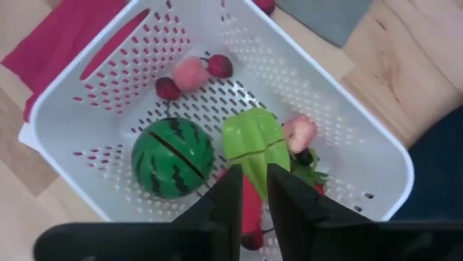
In a Ken Burns effect going from the toy watermelon to the white tupperware, does the view drift right or left? Answer: Right
Which side, right or left, should the arm veer to deliberately nudge the white tupperware? Answer: Right
